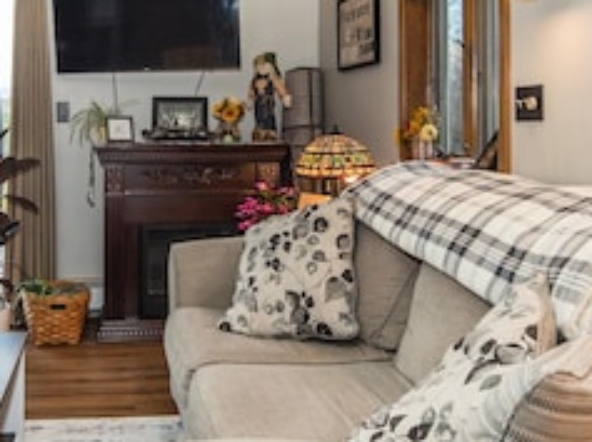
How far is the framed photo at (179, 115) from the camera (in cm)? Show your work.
Edge pixels: (151, 117), (208, 117)
True size ~ 35.8 cm
Size in pixels = 208 - 151 = 57 px
Focal length ~ 850 px
Distance from the camera = focal length * true size / size in pixels = 850 * 35.8 / 57 = 533.9 cm
